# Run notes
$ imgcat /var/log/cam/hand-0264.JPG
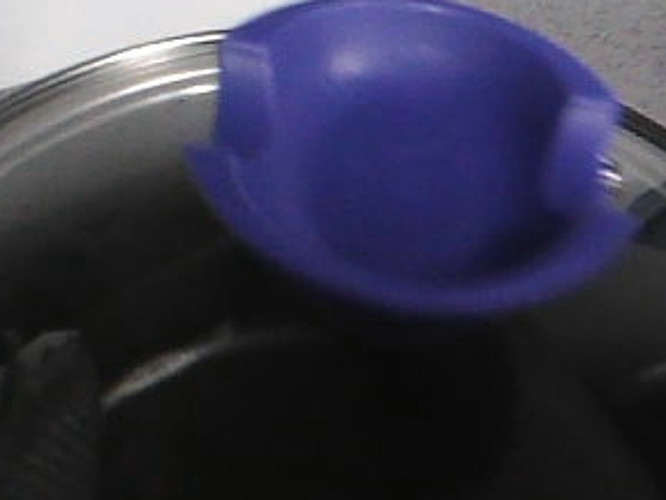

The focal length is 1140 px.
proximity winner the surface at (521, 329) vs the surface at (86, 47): the surface at (521, 329)
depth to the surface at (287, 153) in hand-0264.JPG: 0.160 m
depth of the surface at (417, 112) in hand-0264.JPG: 0.169 m
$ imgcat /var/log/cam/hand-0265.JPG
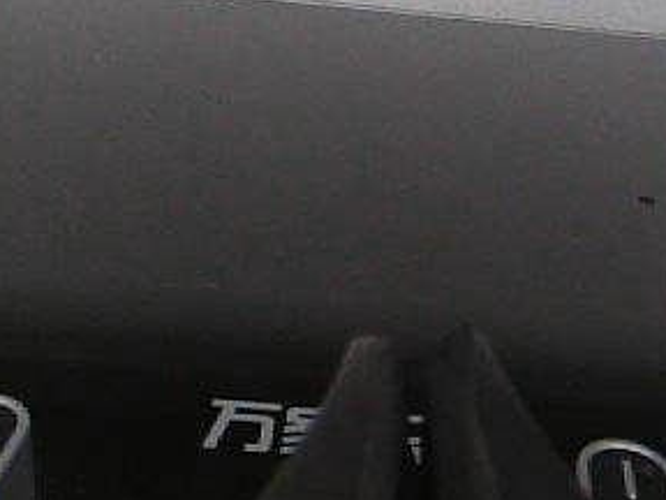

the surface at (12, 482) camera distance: 0.176 m
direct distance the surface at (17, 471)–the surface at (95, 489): 0.058 m
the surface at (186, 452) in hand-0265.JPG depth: 0.244 m
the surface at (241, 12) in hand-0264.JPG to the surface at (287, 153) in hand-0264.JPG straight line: 0.325 m
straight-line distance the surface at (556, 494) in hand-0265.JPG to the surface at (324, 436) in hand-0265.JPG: 0.019 m
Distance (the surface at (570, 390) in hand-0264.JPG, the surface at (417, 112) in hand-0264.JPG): 0.046 m
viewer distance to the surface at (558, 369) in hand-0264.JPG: 0.169 m
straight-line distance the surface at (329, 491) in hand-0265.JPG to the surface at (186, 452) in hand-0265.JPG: 0.162 m
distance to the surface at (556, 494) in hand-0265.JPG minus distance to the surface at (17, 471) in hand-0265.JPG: -0.092 m
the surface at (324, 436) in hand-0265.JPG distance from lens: 0.094 m
